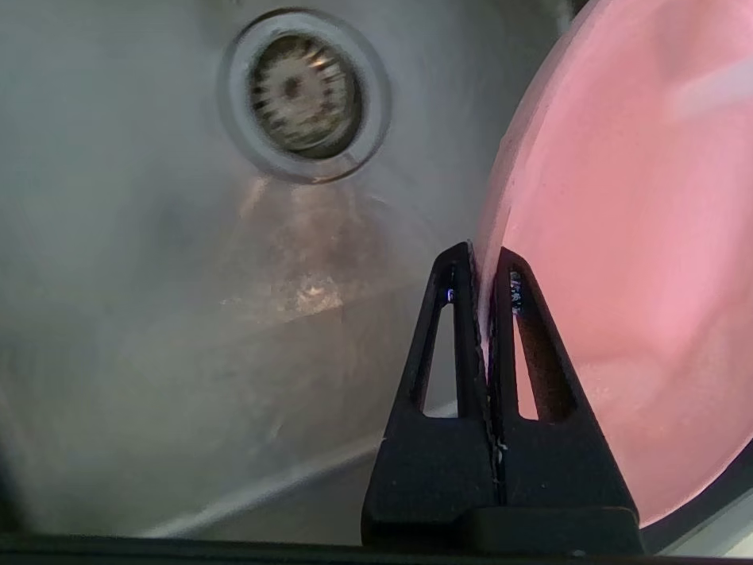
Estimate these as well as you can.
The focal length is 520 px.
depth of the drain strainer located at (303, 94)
That's 36.4 centimetres.
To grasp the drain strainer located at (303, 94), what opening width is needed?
It's about 8.3 centimetres across.
